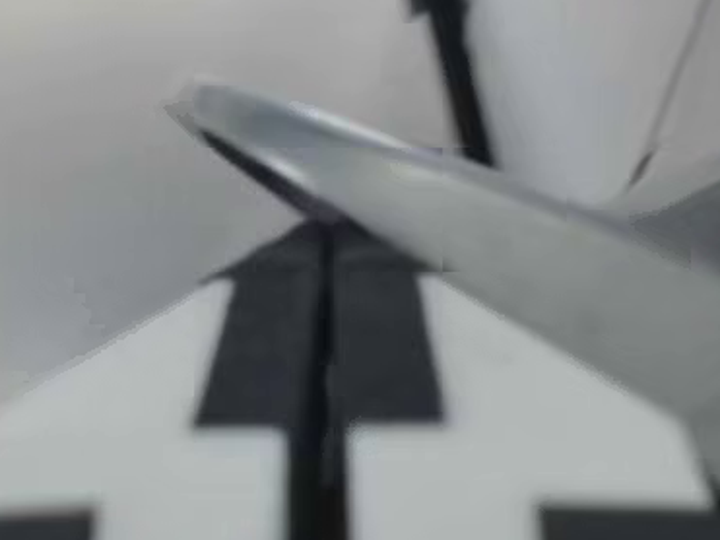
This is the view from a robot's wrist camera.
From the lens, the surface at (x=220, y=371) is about 3.2 in away.
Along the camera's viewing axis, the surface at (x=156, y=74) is 33.0 in out.
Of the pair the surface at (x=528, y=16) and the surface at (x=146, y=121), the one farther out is the surface at (x=146, y=121).
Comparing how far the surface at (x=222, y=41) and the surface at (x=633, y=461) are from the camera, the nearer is the surface at (x=633, y=461).
